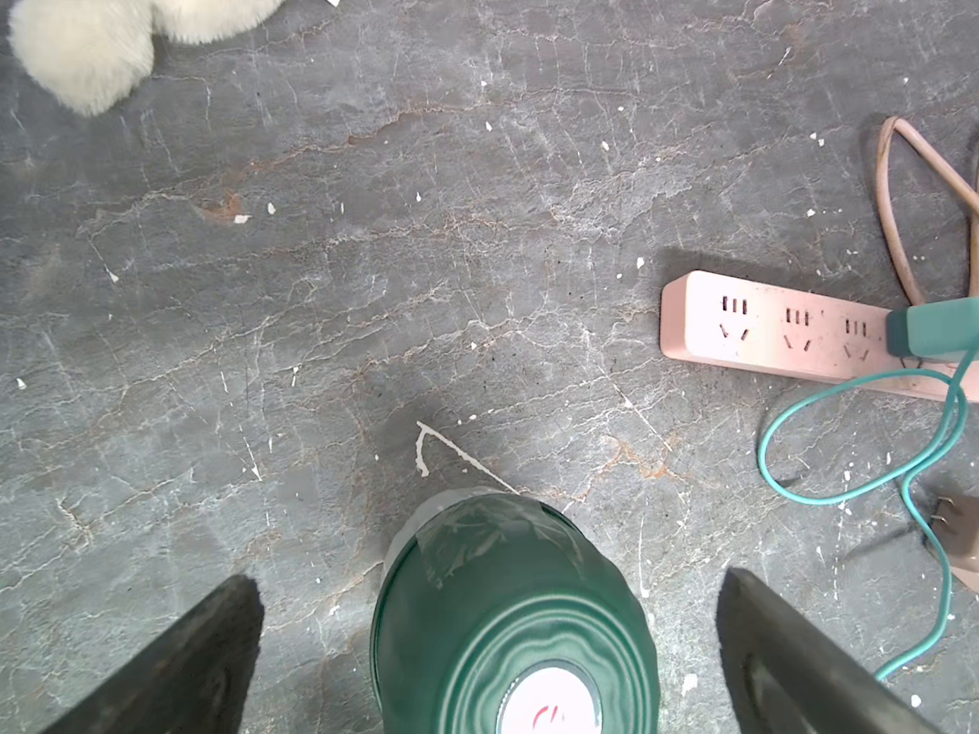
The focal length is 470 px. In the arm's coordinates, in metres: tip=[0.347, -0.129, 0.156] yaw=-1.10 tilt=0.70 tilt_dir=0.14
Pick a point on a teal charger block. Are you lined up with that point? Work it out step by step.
Teal charger block: at (942, 329)
Going straight down, the gripper lands at: (445, 548)
Error right in the picture ≈ 0.275 m
Error up in the picture ≈ 0.082 m
Picture right, in the arm's axes = (cos(yaw), sin(yaw)) = (cos(-1.10), sin(-1.10)) = (0.454, -0.891)
Picture up, in the arm's axes = (-sin(yaw), cos(yaw)) = (0.891, 0.454)
Move = error right * picture right + error up * picture up = 0.275 * (0.454, -0.891) + 0.082 * (0.891, 0.454) = (0.198, -0.208) m
Goal = tip + move = (0.347, -0.129) + (0.198, -0.208) = (0.545, -0.337) m
Distance to move = sqrt(0.198^2 + (-0.208)^2) = 0.287 m
Lined up (within 0.02 m)? 0.287 >= 0.02, so no
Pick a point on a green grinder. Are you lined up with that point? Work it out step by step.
Green grinder: at (509, 628)
Going straight down, the gripper lands at: (445, 548)
Error right in the picture ≈ 0.014 m
Error up in the picture ≈ -0.015 m
Picture right, in the arm's axes = (cos(yaw), sin(yaw)) = (cos(-1.10), sin(-1.10)) = (0.454, -0.891)
Picture up, in the arm's axes = (-sin(yaw), cos(yaw)) = (0.891, 0.454)
Move = error right * picture right + error up * picture up = 0.014 * (0.454, -0.891) + (-0.015) * (0.891, 0.454) = (-0.007, -0.019) m
Goal = tip + move = (0.347, -0.129) + (-0.007, -0.019) = (0.340, -0.148) m
Distance to move = sqrt((-0.007)^2 + (-0.019)^2) = 0.02025 m
Lined up (within 0.02 m)? 0.02025 >= 0.02, so no
